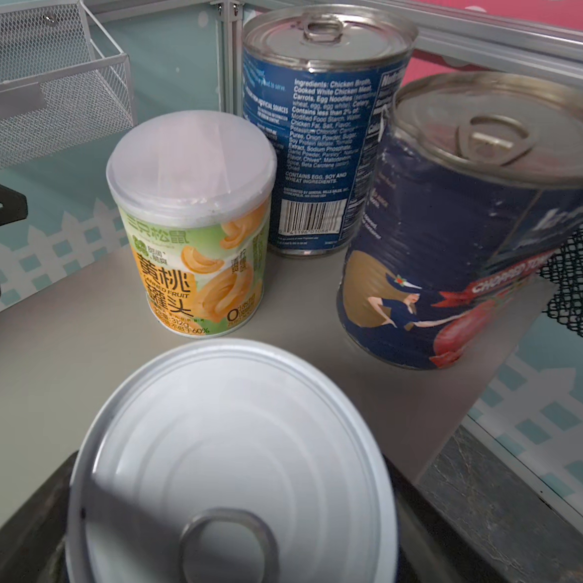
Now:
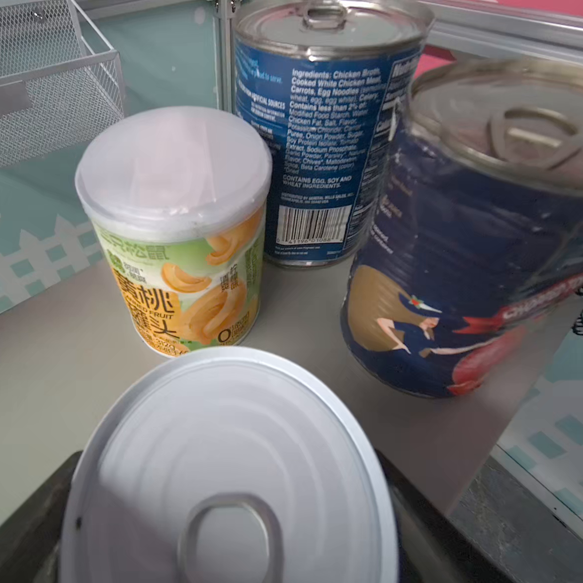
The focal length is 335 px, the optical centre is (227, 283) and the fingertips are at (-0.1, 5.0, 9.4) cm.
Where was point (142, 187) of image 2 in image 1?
[167, 179]
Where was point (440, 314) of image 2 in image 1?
[420, 290]
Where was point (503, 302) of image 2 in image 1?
[471, 278]
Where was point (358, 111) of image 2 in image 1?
[351, 116]
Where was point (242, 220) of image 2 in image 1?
[252, 209]
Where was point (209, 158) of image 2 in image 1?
[223, 155]
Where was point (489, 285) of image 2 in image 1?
[459, 263]
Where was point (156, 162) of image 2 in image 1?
[178, 158]
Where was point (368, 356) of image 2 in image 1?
[360, 332]
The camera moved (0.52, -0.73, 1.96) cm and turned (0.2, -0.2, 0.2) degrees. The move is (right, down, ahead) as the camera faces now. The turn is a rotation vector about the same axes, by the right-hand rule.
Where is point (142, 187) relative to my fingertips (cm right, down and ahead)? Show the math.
In image 1: (167, 179)
Lens distortion: small
Corrected for the turn = (167, 179) rotated by (-0.2, 0.2, -0.2) degrees = (168, 181)
Disparity in x = 168 − 142 = 26 px
Pixels from centre = 168 − 227 = -59 px
Depth = (focal length × move right − pixels from centre × move ahead) ÷ disparity = (335 × 0.52 − (-59) × 1.96) ÷ 26 = (174.2 − (-115.64)) ÷ 26 = 289.84 ÷ 26 = 11.1 cm
Right of the camera ≈ -2.8 cm
Down from the camera ≈ -3.0 cm
Offset = (right, down, depth) − fingertips = (-2.8, -3.0, 11.1) − (-0.1, 5.0, 9.4) = (-2.7, -8.0, 1.7) cm
Is that point where the fingertips would close? no
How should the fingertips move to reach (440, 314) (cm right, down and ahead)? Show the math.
In image 1: (420, 290)
Lens distortion: small
Corrected for the turn = (420, 290) rotated by (-0.2, 0.2, -0.2) degrees = (422, 291)
Disparity in y = 291 − 314 = -23 px
Pixels from centre = 291 − 283 = 8 px
Depth = (focal length × move down − pixels from centre × move ahead) ÷ disparity = (335 × (-0.73) − 8 × 1.96) ÷ (-23) = (-244.55 − 15.68) ÷ (-23) = -260.23 ÷ (-23) = 11.3 cm
Right of the camera = (x − centre x) × depth ÷ focal length = (440 − 227) × 11.3 ÷ 335 = 7.2 cm
Down from the camera = (y − centre y) × depth ÷ focal length = (314 − 283) × 11.3 ÷ 335 = 1.0 cm
Offset = (right, down, depth) − fingertips = (7.2, 1.0, 11.3) − (-0.1, 5.0, 9.4) = (7.3, -4.0, 1.9) cm
Is that point where the fingertips would close? no
